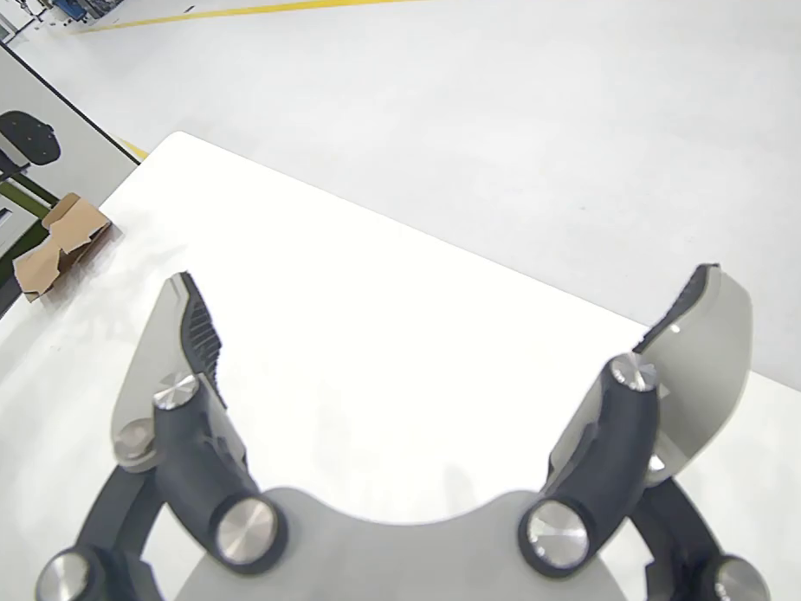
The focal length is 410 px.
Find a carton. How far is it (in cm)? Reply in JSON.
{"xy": [58, 244], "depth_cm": 57.1}
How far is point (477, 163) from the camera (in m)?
1.28
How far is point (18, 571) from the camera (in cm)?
34.4
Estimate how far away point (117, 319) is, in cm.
48.1
